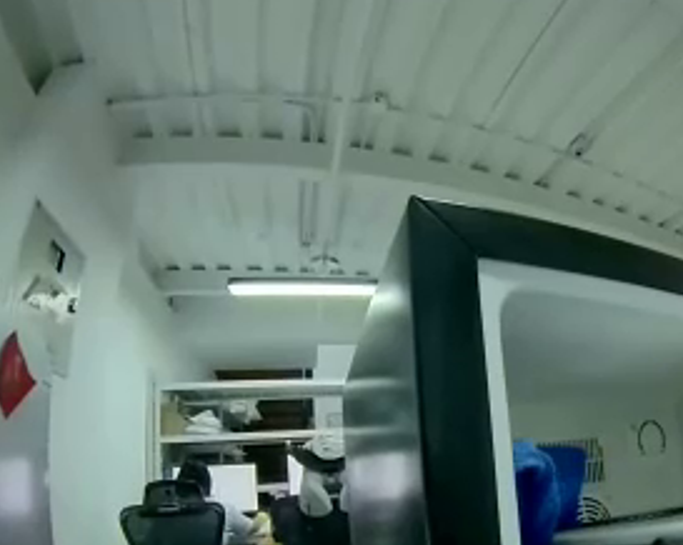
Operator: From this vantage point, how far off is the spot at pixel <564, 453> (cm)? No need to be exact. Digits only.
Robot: 12
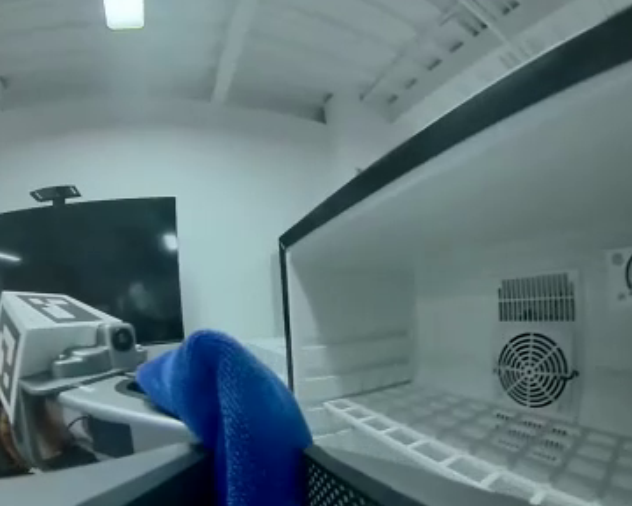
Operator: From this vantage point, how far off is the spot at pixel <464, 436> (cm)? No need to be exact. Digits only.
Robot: 20
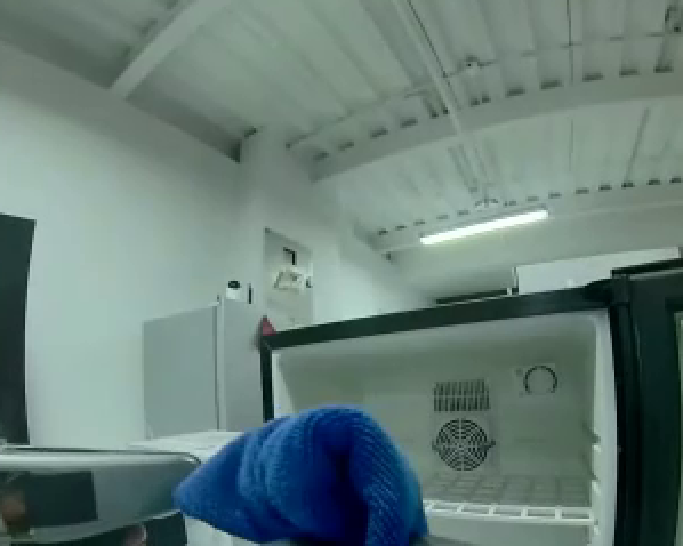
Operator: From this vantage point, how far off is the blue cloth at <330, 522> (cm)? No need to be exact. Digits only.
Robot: 8
